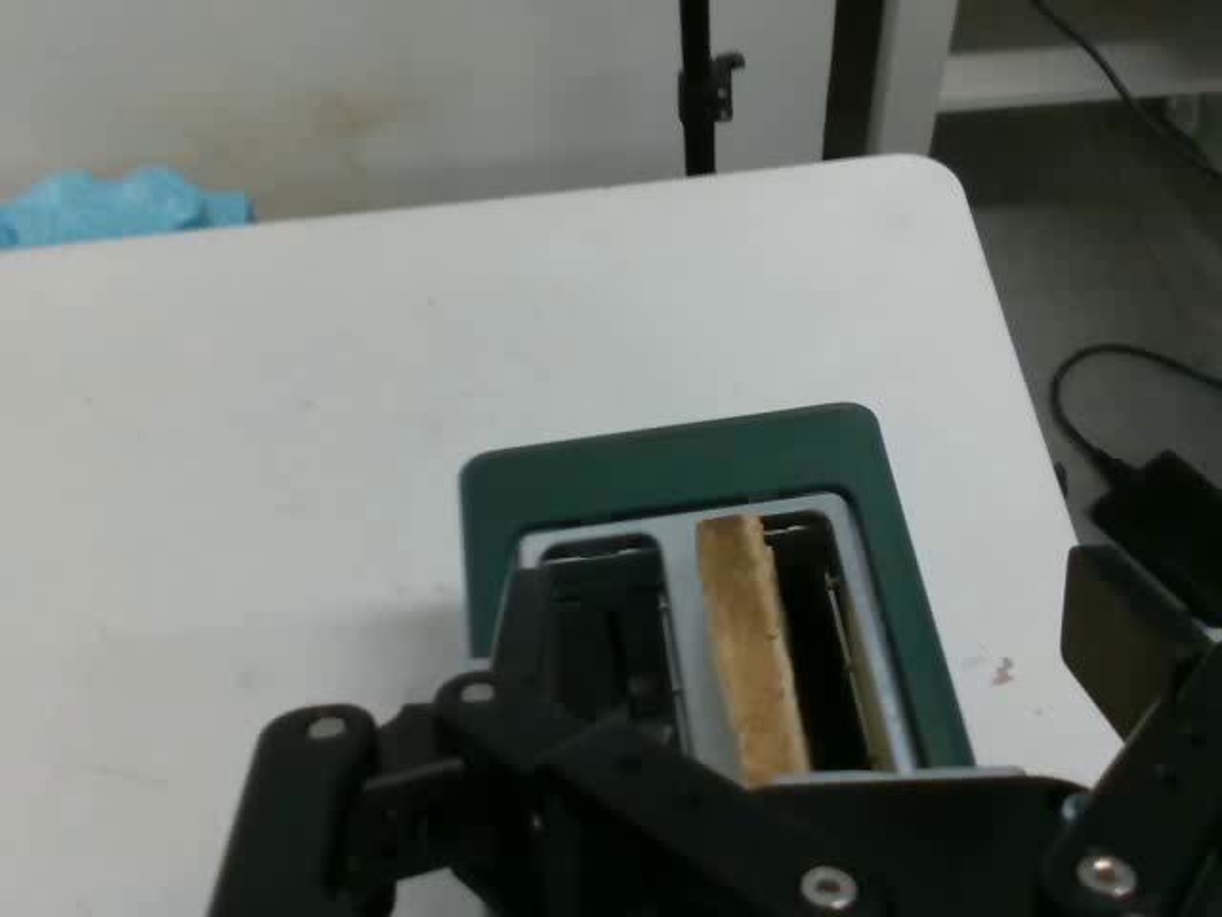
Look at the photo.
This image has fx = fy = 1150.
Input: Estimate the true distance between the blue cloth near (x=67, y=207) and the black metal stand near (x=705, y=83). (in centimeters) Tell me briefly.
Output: It comes to 41.8 cm.
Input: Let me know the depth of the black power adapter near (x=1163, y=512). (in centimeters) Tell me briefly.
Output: Its depth is about 108.8 cm.
